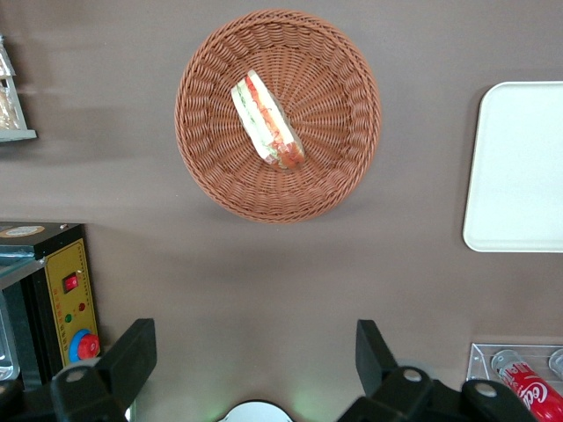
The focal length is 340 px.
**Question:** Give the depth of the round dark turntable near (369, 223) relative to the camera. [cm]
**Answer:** I can't spot any round dark turntable.

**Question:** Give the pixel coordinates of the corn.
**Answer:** I can't see the corn here.

**Question:** Camera distance of the basket near (343, 168)? [cm]
**Answer:** 51.9 centimetres

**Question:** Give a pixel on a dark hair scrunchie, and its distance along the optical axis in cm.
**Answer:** I can't tell, because I don't see any dark hair scrunchie.

